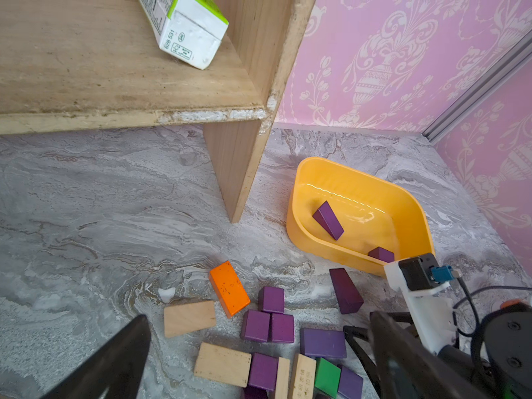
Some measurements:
The purple bar at [322, 342] lies roughly 10 inches from the fingertips.
In the photo, the purple brick at [324, 215] is found to the right of the gripper.
In the left-right direction, the orange block at [224, 280] is displaced from the claw by 2 inches left.
Distance from the fingertips to the yellow bin at [379, 213]: 17 inches.
To be level with the purple brick at [324, 215], the gripper must still advance 11 inches.
The forward offset of the orange block at [224, 280] from the gripper's fingertips along the gripper's pointing direction is 6 inches.
